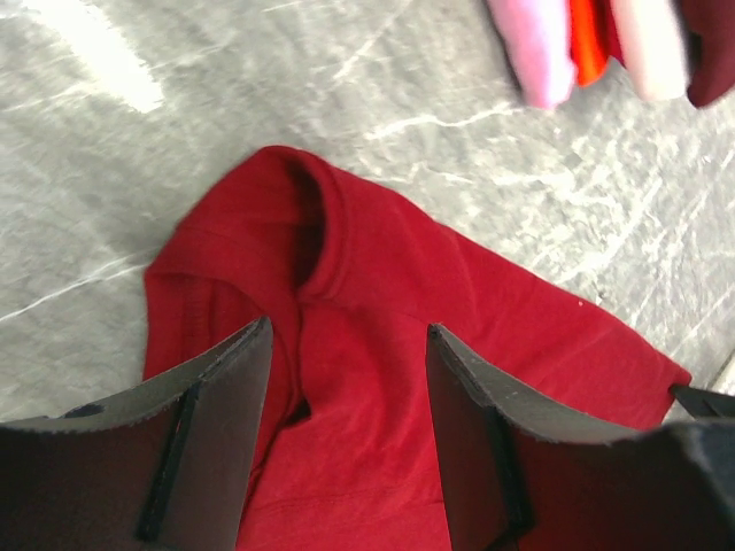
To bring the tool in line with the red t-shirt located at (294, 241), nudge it left.
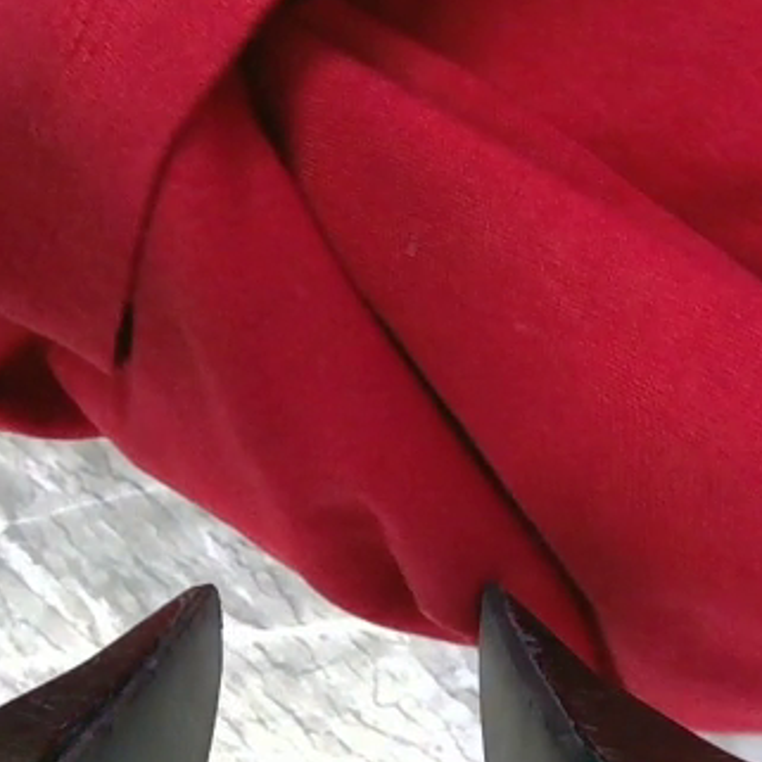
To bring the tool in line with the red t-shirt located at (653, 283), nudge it right.
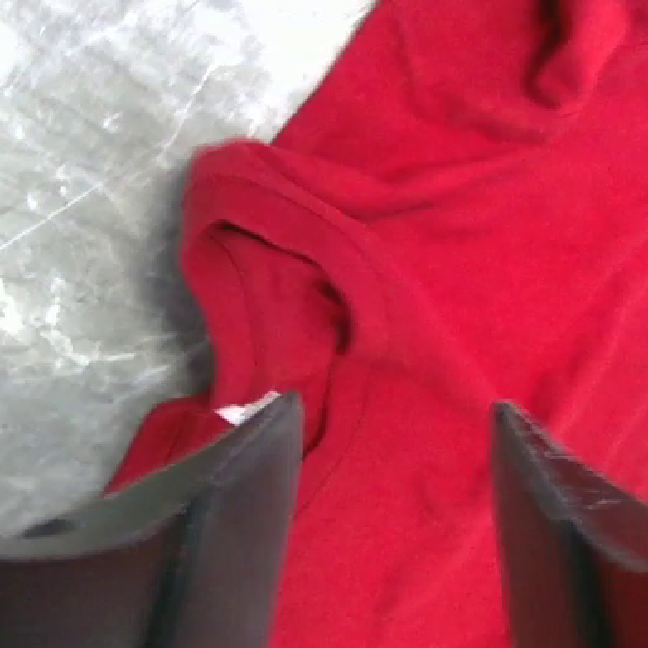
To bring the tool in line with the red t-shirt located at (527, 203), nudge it right.
